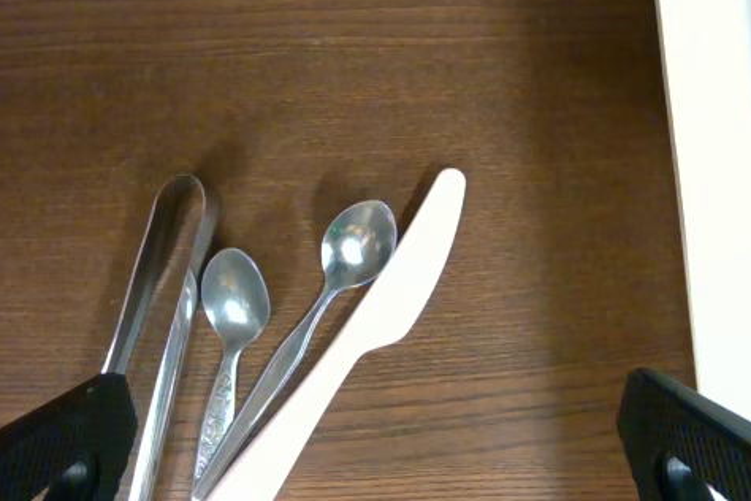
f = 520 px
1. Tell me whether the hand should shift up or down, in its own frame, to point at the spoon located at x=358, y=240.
down
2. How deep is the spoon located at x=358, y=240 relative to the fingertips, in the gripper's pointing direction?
~10.3 centimeters
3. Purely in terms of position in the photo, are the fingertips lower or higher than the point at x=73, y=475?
higher
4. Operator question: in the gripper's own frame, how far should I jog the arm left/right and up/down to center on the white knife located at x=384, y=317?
right: 0.3 centimeters; down: 5.6 centimeters
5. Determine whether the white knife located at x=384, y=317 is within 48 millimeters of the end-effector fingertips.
no
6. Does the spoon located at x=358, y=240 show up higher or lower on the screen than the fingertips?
higher
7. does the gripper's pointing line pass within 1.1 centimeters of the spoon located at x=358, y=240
no
